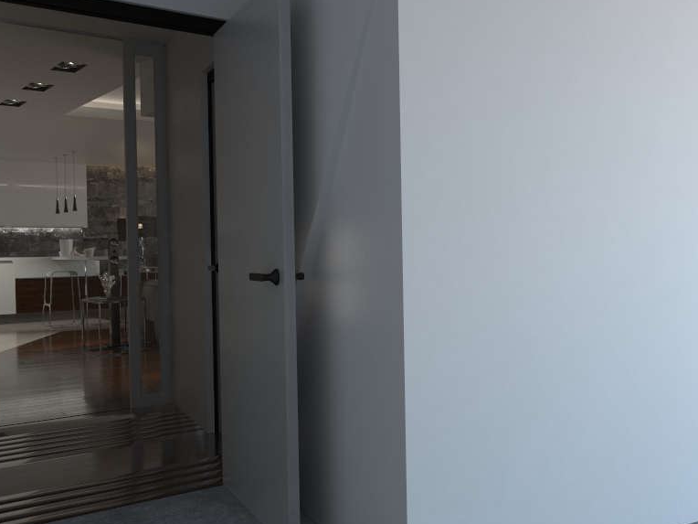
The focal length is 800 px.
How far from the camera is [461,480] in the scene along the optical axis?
8.17ft

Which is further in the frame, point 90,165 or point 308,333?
point 90,165

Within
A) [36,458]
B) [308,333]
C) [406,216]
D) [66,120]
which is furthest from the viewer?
[66,120]

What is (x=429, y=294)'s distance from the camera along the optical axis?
96.1 inches

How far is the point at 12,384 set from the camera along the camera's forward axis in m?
7.03

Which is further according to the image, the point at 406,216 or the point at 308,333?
the point at 308,333

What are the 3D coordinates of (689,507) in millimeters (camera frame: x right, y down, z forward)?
(1277, 929, 2892)

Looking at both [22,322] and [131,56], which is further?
[22,322]

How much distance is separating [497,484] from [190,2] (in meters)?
2.42

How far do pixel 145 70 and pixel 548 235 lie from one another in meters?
3.97

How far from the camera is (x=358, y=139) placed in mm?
2694

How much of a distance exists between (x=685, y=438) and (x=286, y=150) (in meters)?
1.81

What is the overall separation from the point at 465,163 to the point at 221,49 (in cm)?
157

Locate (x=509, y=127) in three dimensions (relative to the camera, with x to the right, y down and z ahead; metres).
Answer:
(0.52, -0.43, 2.55)

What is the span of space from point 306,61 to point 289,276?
0.80 metres

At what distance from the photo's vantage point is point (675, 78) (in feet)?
9.34

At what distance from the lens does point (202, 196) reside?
16.0 feet

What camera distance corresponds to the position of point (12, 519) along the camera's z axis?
11.4 ft

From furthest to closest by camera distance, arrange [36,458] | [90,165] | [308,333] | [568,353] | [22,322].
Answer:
1. [90,165]
2. [22,322]
3. [36,458]
4. [308,333]
5. [568,353]

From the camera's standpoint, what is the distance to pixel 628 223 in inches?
109

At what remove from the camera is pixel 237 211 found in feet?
11.2

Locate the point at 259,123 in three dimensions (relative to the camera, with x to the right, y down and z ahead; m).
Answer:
(-0.33, -0.52, 3.11)

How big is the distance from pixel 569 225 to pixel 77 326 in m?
10.7
